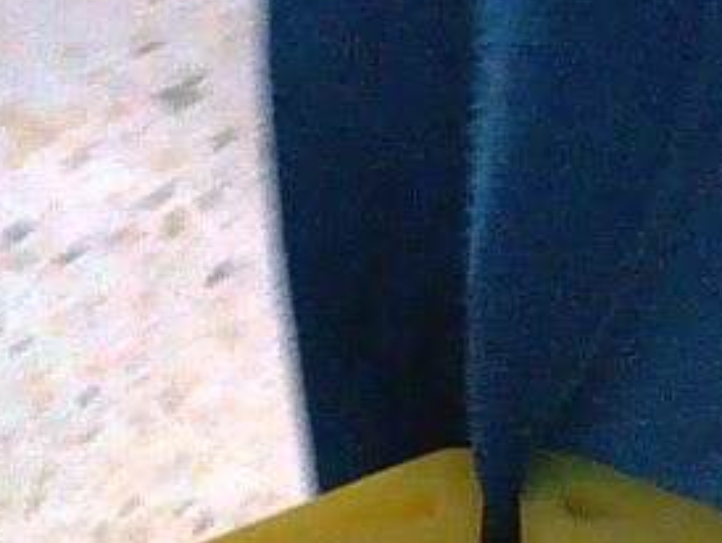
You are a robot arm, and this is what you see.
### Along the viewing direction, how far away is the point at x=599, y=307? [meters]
0.11

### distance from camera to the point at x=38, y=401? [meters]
0.15

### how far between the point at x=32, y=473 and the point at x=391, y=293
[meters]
0.06

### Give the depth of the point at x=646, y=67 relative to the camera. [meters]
0.10

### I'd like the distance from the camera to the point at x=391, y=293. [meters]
0.12

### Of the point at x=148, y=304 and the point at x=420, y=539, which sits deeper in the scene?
point at x=148, y=304

